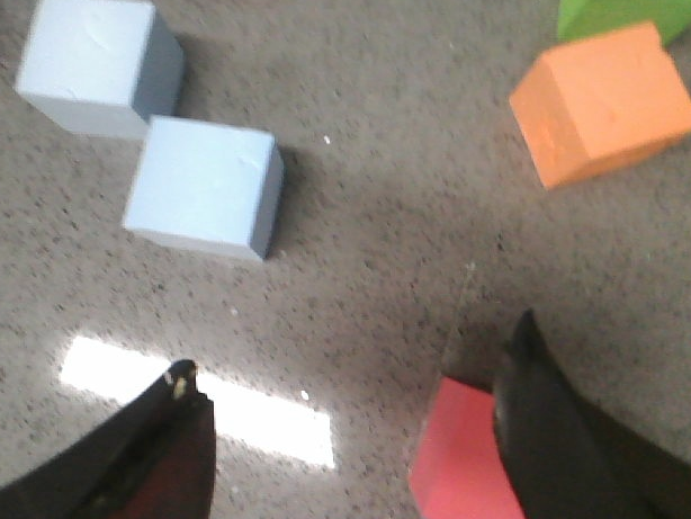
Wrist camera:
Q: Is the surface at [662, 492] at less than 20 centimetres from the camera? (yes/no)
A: Yes
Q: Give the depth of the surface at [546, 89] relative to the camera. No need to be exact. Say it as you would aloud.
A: Twenty-nine centimetres
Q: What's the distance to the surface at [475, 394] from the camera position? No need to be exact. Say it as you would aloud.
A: Twenty-five centimetres
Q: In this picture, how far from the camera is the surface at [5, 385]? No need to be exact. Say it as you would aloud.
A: Thirty-one centimetres
